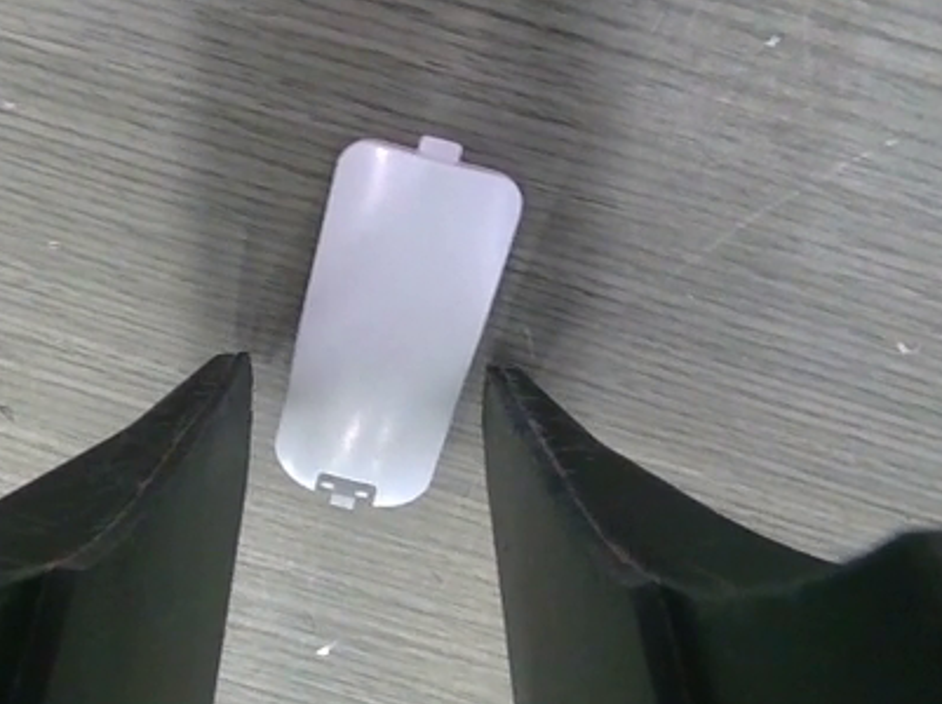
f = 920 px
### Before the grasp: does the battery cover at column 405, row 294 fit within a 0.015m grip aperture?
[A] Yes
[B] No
[B] No

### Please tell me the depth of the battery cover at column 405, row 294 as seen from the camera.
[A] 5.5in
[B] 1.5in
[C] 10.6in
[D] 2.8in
[A] 5.5in

